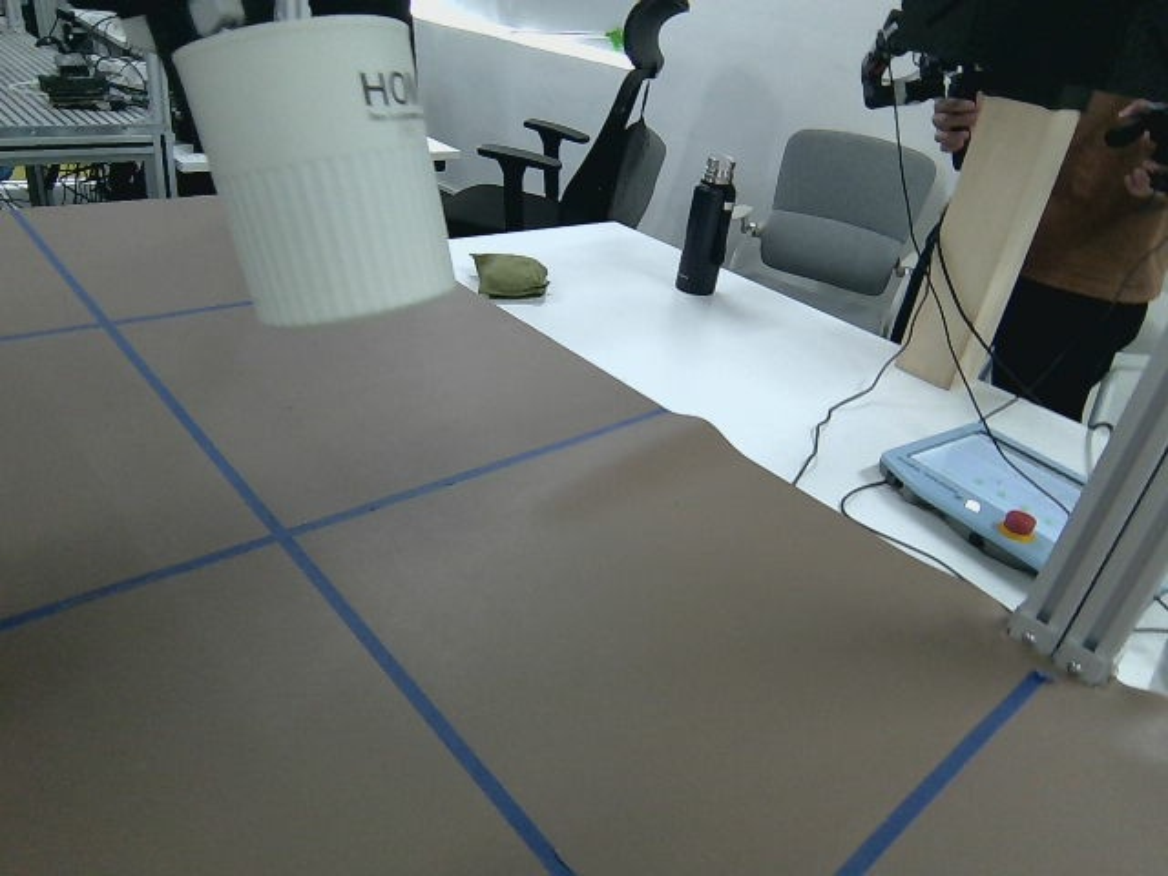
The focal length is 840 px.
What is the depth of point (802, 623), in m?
0.591
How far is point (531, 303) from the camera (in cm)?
132.0
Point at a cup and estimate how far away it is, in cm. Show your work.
Location: (305, 108)
Endpoints: (217, 187), (426, 148)
Apparent size = sqrt((426 - 217)**2 + (187 - 148)**2) = 213 px
Physical size ~ 8.4 cm
Depth = focal length * physical size / apparent size = 840 * 8.4 / 213 = 33.1 cm
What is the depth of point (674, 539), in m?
0.657
